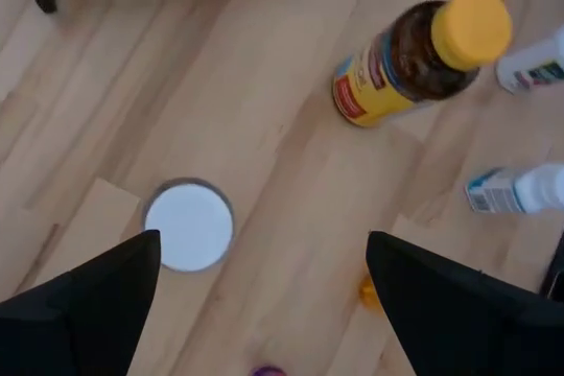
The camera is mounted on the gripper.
(1) How far left or right of the fingertips is the white-capped bottle at (507, 191) in centimetres? Just the number. Use signs: + is right.
Solution: 24.2
(2) How far left or right of the fingertips is the yellow cap at (472, 21) in centimetres? Just the number. Positive means right.
Solution: 13.3
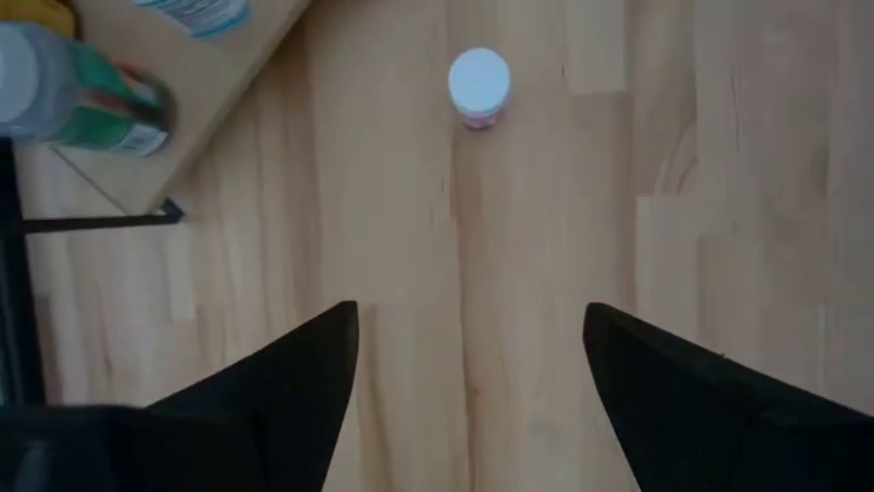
(3) How far left or right of the fingertips is the cap at (481, 70) in centimetres? Just the number. Use signs: + is right.
Solution: 1.4
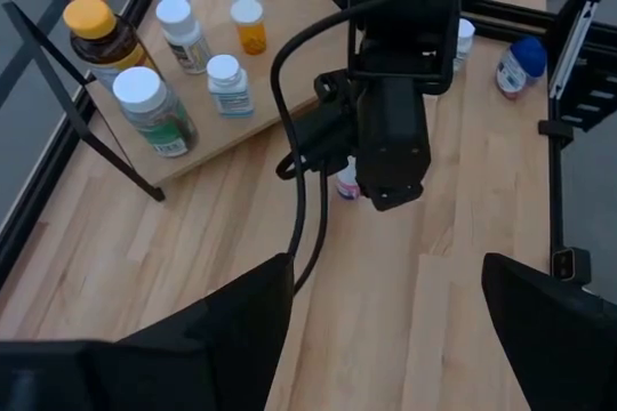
(4) How far left or right of the fingertips is the cap at (141, 90) in centimetres? Just the number. Positive means right.
Solution: -25.1
